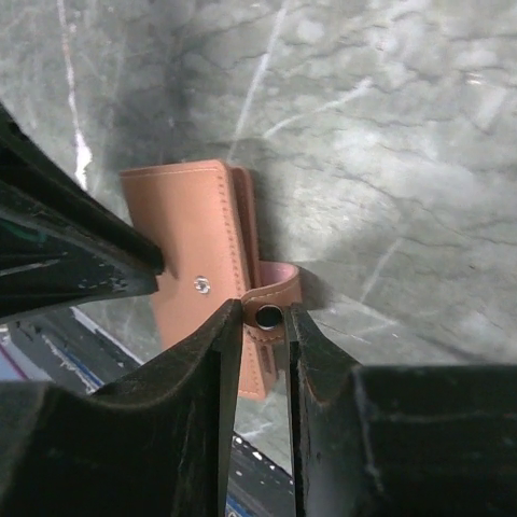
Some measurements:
Question: How long is a straight line from the fingertips to the card holder at (193, 207)? Roughly is fine.
Answer: 5 cm.

